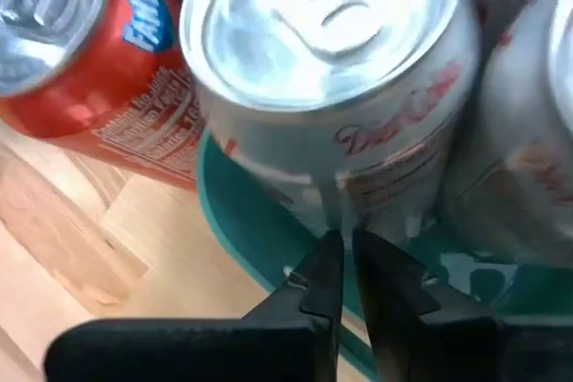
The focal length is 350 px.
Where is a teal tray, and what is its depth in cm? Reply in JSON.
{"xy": [265, 239], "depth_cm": 12.0}
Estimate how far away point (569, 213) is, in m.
0.064
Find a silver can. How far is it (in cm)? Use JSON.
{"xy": [336, 77], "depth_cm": 5.8}
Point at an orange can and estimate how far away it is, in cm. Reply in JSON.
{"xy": [90, 86], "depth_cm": 9.3}
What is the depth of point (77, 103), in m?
0.094
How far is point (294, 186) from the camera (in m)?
0.078
